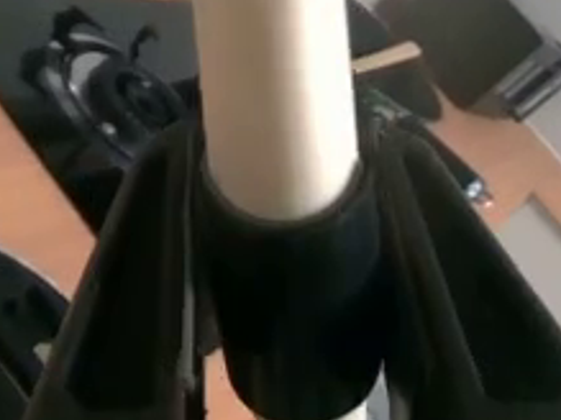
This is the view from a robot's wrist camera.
Operator: Which is nearest the camera out of the spot at pixel (x=52, y=65) and the spot at pixel (x=29, y=236)?
Robot: The spot at pixel (x=29, y=236).
Operator: Find the distance between the spot at pixel (x=1, y=188) and the camera.
Robot: About 21.5 inches.
Operator: What's the depth of the spot at pixel (x=67, y=101) in this frame?
Robot: About 25.3 inches.
Operator: What's the distance to the spot at pixel (x=426, y=6) from the camera position?
Robot: About 64.3 inches.
Operator: Compare the depth of the spot at pixel (x=8, y=113) and the spot at pixel (x=62, y=8). Which is farther?
Robot: The spot at pixel (x=62, y=8).
